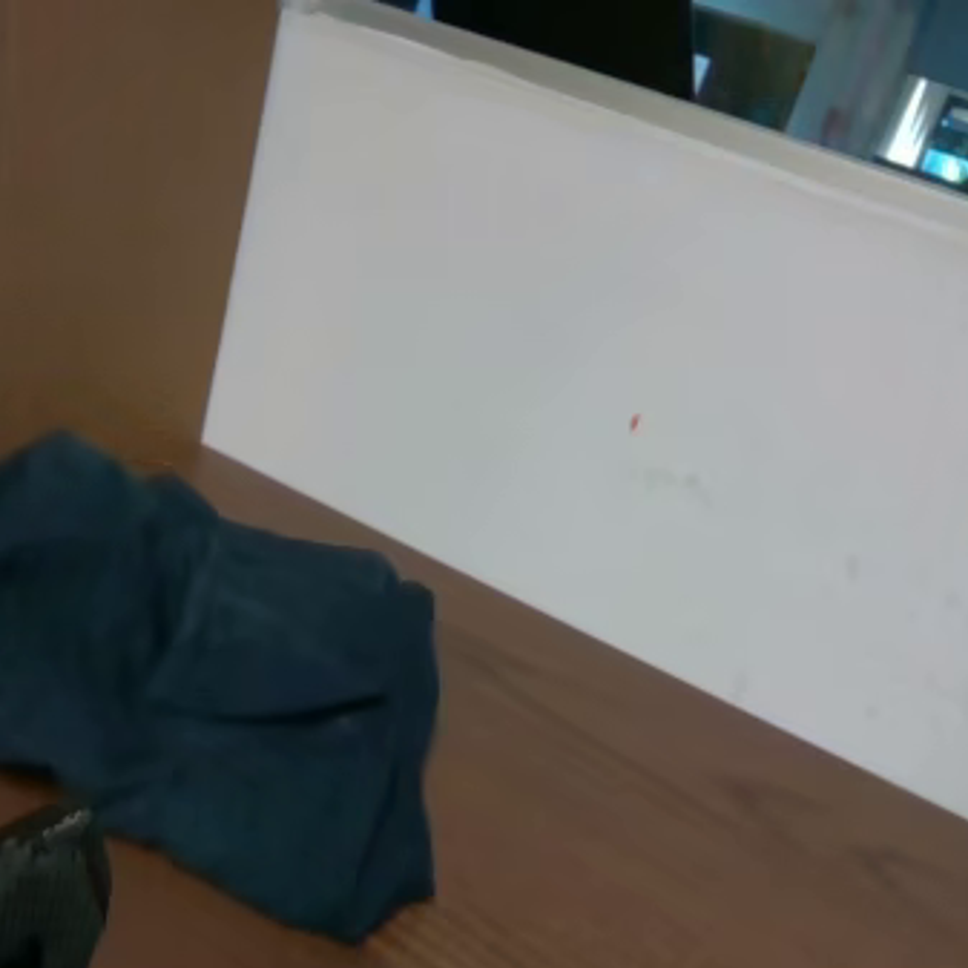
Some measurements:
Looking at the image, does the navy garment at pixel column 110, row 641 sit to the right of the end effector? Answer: Nope.
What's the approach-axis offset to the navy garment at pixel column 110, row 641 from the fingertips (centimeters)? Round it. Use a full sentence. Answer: Looking down the gripper's axis, the fingertips are behind the navy garment at pixel column 110, row 641 by 32 centimeters.
